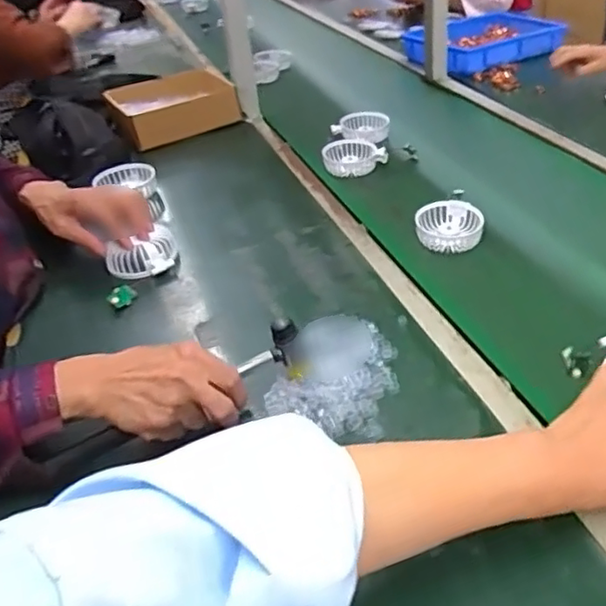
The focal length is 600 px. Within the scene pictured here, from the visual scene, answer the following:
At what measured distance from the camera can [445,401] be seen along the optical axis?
0.573 m

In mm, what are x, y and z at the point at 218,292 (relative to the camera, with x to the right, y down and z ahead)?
(-99, -18, 760)

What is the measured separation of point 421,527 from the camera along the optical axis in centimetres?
40.3

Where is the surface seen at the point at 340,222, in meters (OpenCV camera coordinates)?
(0.056, -0.117, 0.846)

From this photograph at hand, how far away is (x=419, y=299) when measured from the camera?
703mm

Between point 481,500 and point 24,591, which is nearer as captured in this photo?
point 24,591

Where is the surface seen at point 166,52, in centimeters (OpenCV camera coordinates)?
(-38.8, -72.3, 168.8)

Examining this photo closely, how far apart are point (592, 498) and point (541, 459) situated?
0.156 feet

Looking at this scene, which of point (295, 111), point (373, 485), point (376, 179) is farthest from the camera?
point (295, 111)

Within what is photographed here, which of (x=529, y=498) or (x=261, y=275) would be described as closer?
(x=529, y=498)

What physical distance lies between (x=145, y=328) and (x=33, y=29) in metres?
1.065

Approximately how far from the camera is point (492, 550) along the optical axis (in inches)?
18.26

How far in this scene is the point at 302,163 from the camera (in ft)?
3.352

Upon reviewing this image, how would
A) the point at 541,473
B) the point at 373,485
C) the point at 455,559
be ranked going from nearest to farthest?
1. the point at 373,485
2. the point at 541,473
3. the point at 455,559

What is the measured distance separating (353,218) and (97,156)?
1.705ft

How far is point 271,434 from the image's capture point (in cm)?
37.5

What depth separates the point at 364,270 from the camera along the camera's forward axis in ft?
2.435

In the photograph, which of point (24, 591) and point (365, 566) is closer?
point (24, 591)

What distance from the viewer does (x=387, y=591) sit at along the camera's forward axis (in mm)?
465

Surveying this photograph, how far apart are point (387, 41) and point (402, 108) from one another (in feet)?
1.246

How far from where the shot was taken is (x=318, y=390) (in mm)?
592

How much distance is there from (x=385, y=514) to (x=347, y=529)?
51 millimetres

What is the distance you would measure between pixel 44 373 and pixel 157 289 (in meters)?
0.233
